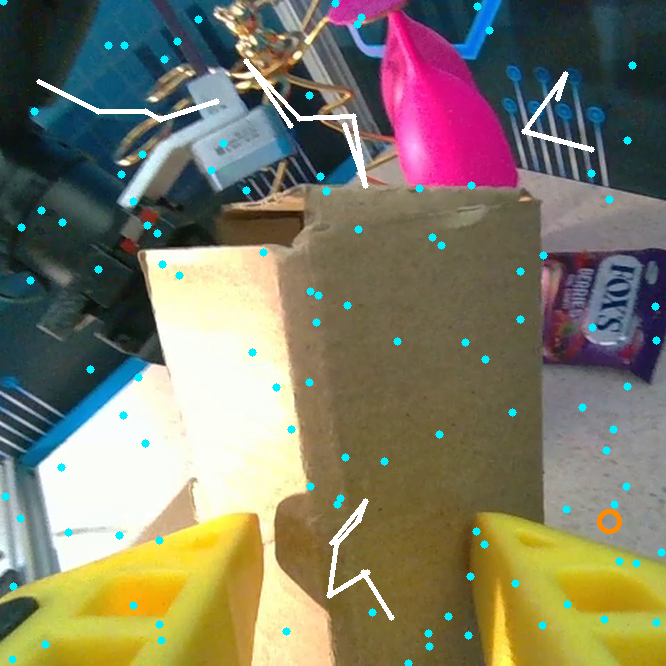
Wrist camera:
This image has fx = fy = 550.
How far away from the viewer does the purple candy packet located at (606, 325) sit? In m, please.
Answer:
0.435 m
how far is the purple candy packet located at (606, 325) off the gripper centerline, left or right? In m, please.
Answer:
Right by 0.197 m
